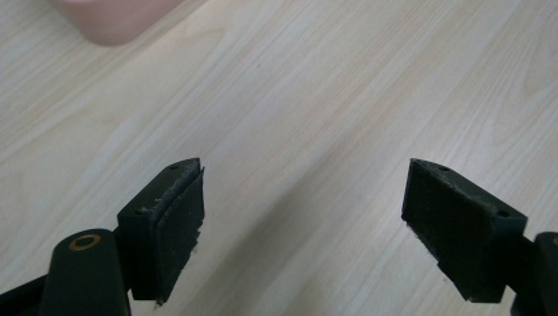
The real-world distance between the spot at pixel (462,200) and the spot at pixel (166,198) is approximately 7 centimeters.
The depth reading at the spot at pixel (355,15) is 18 centimeters.
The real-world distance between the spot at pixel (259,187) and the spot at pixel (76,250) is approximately 10 centimeters.
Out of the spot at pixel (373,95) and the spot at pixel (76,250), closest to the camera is the spot at pixel (76,250).
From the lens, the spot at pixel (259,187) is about 15 centimeters away.
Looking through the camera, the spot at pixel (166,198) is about 7 centimeters away.
